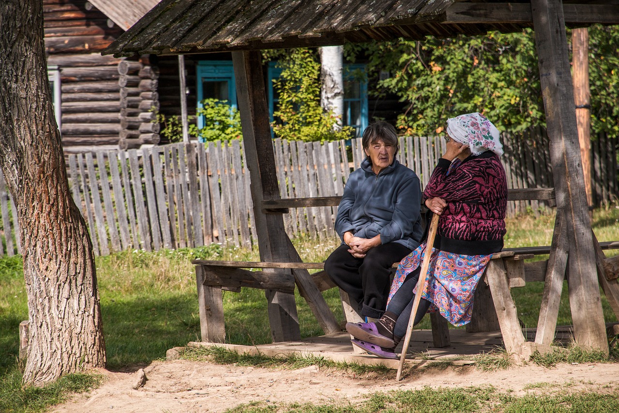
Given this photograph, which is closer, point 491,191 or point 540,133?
point 491,191

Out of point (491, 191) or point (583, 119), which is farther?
point (583, 119)

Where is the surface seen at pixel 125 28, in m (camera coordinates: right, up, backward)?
(-3.23, 3.12, -23.81)

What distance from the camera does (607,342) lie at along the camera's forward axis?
9055 millimetres

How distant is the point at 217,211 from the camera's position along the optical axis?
19.1 meters

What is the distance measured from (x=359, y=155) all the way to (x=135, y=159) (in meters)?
3.81

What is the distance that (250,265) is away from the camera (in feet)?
34.1

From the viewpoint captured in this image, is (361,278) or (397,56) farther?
(397,56)

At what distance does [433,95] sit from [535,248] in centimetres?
1526

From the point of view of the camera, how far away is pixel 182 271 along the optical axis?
16469 mm

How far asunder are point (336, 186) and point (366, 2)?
37.7 ft

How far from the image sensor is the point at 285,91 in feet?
80.4

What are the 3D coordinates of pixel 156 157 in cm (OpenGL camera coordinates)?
(-210, 68, -1862)

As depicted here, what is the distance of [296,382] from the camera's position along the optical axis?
29.0ft

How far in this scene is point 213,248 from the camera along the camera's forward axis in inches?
736

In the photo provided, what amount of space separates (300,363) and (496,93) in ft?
48.2

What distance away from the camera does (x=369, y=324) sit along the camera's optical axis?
8.80m

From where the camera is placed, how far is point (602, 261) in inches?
365

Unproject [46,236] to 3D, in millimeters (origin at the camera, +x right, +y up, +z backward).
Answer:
(-1748, -199, -9000)

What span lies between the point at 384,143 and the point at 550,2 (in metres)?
1.50

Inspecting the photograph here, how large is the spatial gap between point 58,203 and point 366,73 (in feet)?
64.5

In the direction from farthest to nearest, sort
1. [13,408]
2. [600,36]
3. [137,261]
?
[600,36], [137,261], [13,408]

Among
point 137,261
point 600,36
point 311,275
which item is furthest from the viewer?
point 600,36
